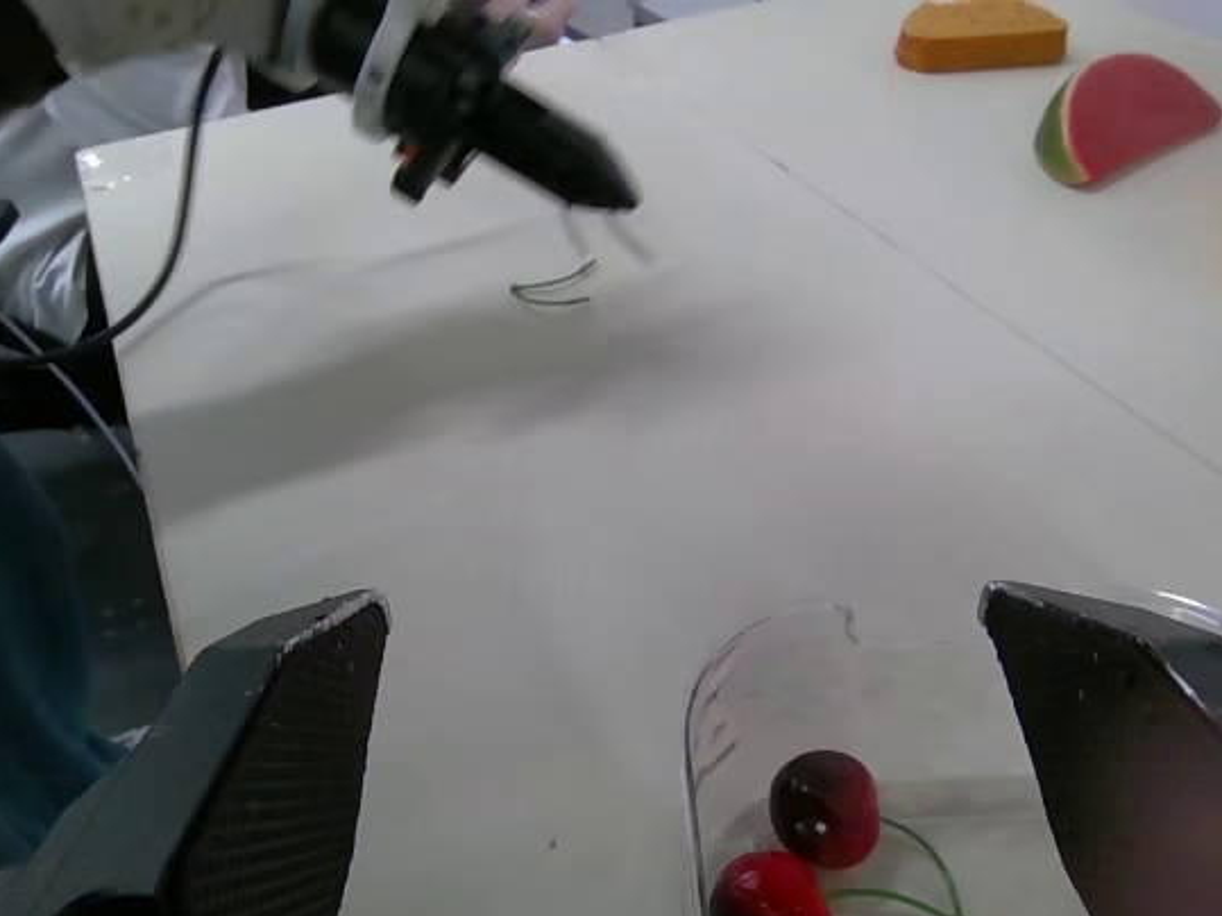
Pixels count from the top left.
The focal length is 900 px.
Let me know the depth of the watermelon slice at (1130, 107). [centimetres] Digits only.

51.8

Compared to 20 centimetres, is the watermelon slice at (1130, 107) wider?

Nope

